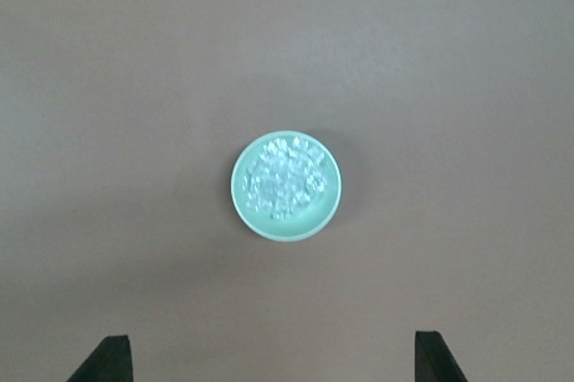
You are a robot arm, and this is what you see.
Q1. Estimate the camera's range to the green bowl at (301, 226). Tell me briefly.
A1. Somewhere near 604 mm.

Q2. Does the hand's line of travel pass the green bowl at (301, 226) at a distance of 35 mm or less? Answer yes or no.
A2. no

